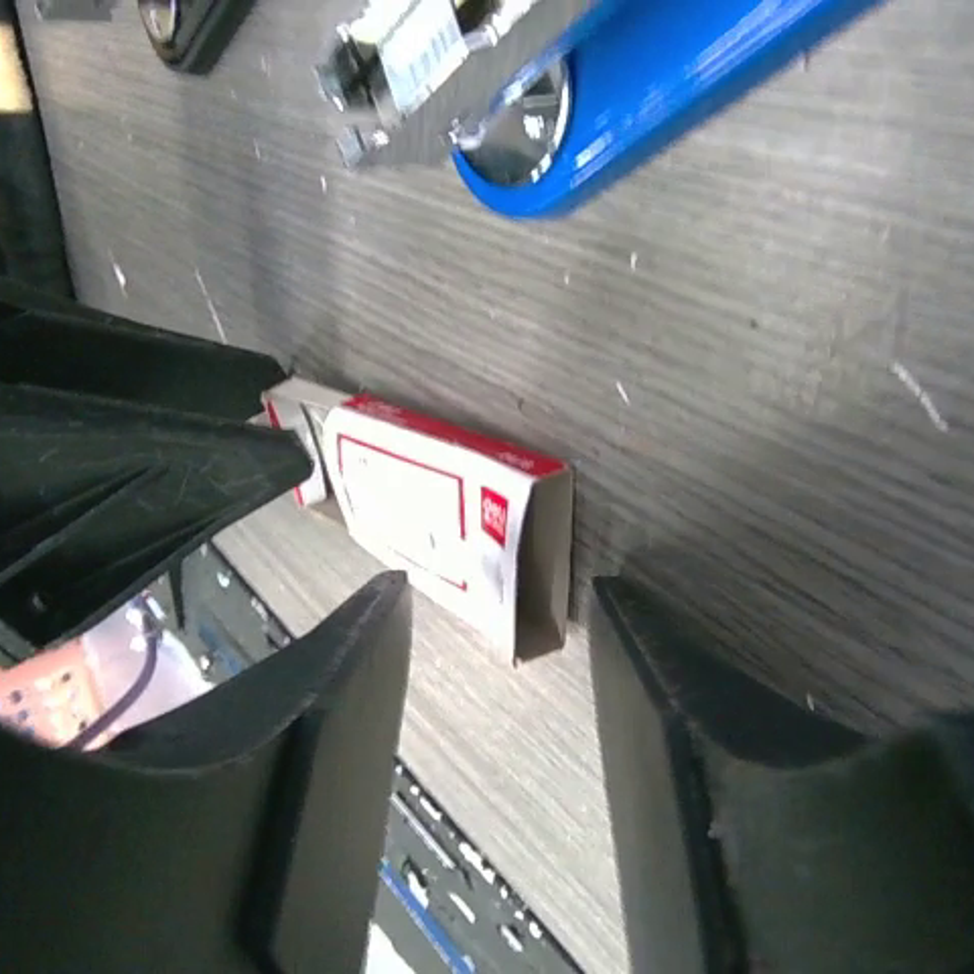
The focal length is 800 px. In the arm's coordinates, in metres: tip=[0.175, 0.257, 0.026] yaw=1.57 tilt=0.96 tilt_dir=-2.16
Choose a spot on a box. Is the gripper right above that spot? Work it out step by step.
Box: pixel (461, 508)
Spot straight below the gripper: (511, 586)
Error right in the image ≈ -0.015 m
Error up in the image ≈ 0.011 m
Image right, in the arm's axes = (cos(yaw), sin(yaw)) = (cos(1.57), sin(1.57)) = (0.001, 1.000)
Image up, in the arm's axes = (-sin(yaw), cos(yaw)) = (-1.000, 0.001)
Move = error right × image right + error up × image up = -0.015 × (0.001, 1.000) + 0.011 × (-1.000, 0.001) = (-0.011, -0.015) m
Target = tip + move = (0.175, 0.257) + (-0.011, -0.015) = (0.164, 0.242) m
Distance to move = √((-0.011)² + (-0.015)²) = 0.019 m
Lined up (within 0.02 m)? 0.019 < 0.02, so yes
